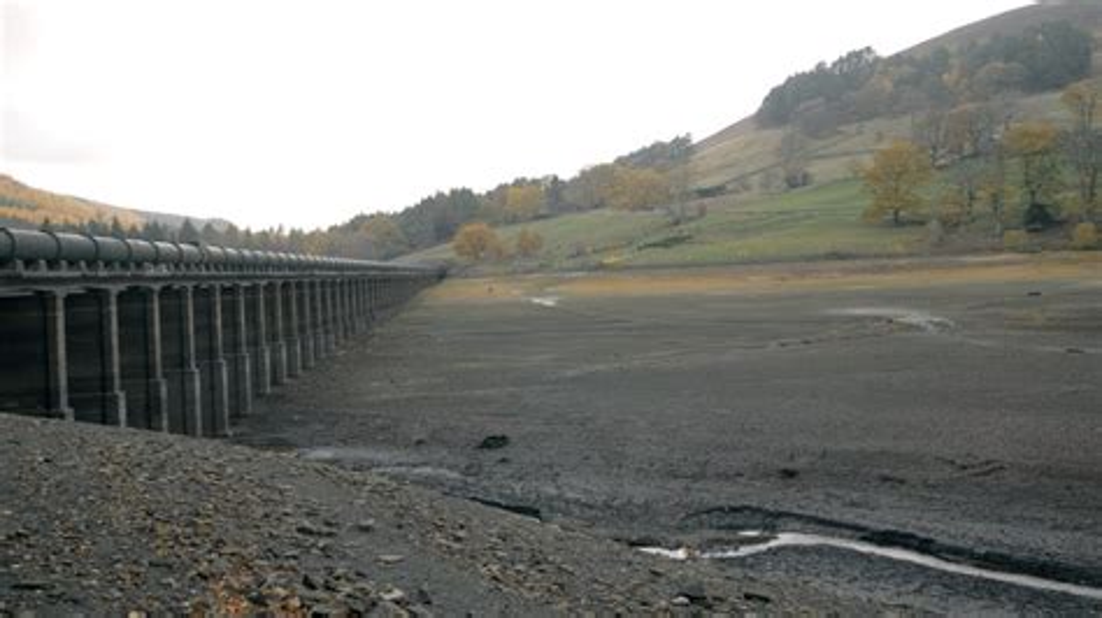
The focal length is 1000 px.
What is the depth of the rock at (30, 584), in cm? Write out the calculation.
Edge pixels: (11, 585), (50, 585)
Actual size ≈ 34.7 cm
Size in the image = 50 - 11 = 39 px
Distance = focal length × actual size / size in the image = 1000 × 34.7 / 39 = 889.7 cm
